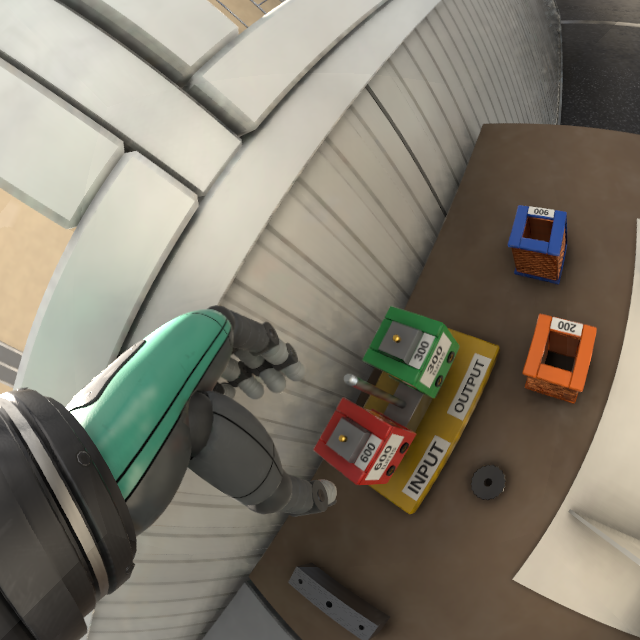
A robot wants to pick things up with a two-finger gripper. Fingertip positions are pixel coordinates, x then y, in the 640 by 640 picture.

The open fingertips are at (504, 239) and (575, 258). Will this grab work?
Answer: Yes

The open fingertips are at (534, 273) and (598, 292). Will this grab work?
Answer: No

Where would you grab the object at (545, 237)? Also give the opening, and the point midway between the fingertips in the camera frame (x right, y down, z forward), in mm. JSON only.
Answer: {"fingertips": [[506, 240], [574, 249]], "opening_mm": 84, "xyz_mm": [244, -83, 283]}

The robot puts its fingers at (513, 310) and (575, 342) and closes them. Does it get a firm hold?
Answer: No

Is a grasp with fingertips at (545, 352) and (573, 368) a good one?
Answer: No

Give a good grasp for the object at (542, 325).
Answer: [[521, 350], [596, 371]]

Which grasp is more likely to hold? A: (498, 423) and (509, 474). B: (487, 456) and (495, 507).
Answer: B

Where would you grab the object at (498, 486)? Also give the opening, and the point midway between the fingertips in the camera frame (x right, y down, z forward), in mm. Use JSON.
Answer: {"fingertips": [[480, 457], [498, 507]], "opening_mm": 56, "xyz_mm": [166, 159, 249]}

